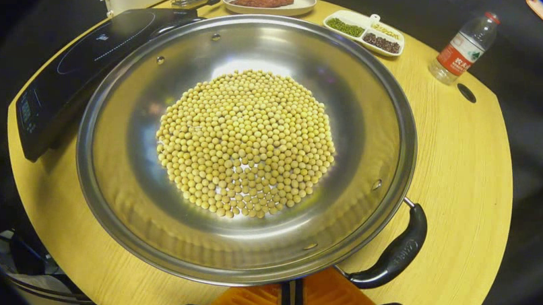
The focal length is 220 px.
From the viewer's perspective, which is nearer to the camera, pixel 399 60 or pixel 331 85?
pixel 331 85

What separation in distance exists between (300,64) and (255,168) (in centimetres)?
13.0

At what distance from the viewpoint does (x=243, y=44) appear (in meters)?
0.204

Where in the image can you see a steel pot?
[138, 187]

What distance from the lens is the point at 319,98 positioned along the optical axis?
7.94 inches

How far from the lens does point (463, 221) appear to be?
0.575 ft

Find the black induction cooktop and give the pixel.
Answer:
(84, 56)

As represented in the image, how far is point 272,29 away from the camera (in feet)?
0.636

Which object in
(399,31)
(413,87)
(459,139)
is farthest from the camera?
(399,31)

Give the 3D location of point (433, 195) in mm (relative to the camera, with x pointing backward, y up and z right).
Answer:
(-192, -53, 183)

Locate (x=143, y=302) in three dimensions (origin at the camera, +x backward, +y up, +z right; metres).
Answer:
(-0.125, -0.150, -0.122)

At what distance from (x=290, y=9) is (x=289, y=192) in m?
0.366

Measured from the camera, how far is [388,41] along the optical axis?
0.323m

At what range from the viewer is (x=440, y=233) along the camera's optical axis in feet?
0.557

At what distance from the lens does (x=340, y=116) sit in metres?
0.187

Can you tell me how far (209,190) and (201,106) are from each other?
0.091 metres

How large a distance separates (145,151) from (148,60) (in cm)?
10.3

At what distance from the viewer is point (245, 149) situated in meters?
0.178

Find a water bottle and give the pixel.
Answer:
[461, 49]

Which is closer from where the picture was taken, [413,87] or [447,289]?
[447,289]
